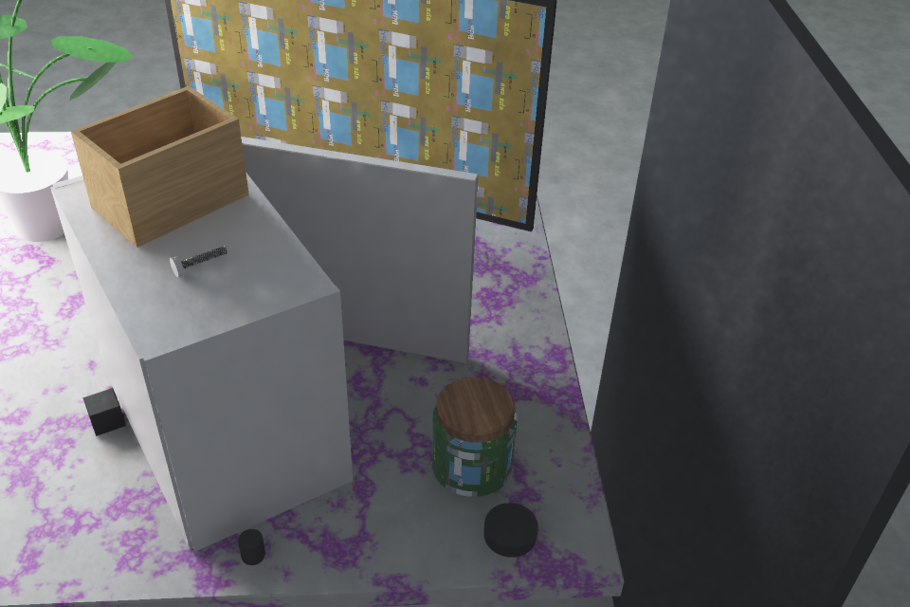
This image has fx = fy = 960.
### Camera distance of the monitor at <384, 82> (mm)? No need to be exact. Tell me briefly.
1176 mm from the camera.

### I'd like to know the distance between the jar at <473, 436> and the point at <318, 422>. Measure in mm. No need to be exact. Tell me briefly.
153 mm or so.

### Checking: how far is the jar at <473, 436> from my camera right now (mm)? No need to be exact. Tell me briefly.
Looks like 955 mm.

